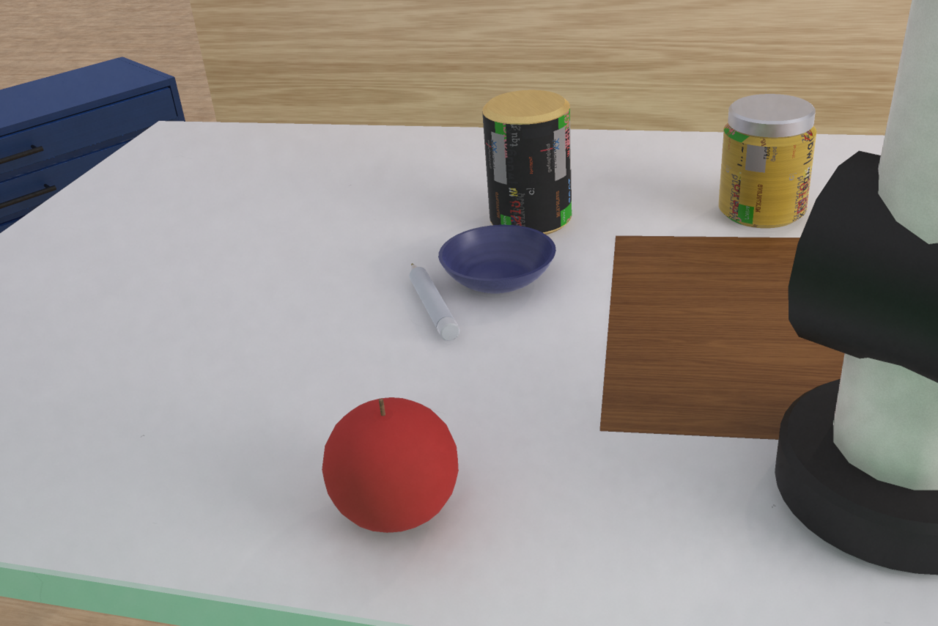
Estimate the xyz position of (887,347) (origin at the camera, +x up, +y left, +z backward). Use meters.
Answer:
(-0.016, -0.197, -0.447)

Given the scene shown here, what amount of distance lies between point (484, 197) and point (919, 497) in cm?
51.9

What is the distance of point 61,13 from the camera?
496.0 centimetres

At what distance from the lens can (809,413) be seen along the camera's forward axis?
1.782 ft

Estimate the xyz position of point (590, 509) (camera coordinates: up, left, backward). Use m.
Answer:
(-0.112, -0.069, -0.540)

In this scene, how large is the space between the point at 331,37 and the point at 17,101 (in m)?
1.265

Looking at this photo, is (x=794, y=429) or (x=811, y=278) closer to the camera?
(x=811, y=278)

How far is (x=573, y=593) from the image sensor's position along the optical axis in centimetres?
48.9

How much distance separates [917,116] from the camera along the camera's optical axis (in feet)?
1.346

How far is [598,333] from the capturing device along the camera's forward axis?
0.693 meters

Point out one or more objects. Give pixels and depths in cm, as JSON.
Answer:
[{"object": "can", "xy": [528, 160], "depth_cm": 78.8}, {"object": "jar", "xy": [767, 160], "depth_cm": 77.4}]

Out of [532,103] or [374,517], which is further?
[532,103]

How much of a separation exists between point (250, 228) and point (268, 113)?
0.457m

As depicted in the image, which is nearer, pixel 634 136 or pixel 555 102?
pixel 555 102

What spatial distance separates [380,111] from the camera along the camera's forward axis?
4.110ft

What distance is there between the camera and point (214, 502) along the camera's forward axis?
568 millimetres

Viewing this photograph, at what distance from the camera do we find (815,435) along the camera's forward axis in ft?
1.728

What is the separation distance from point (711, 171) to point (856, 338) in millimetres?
489
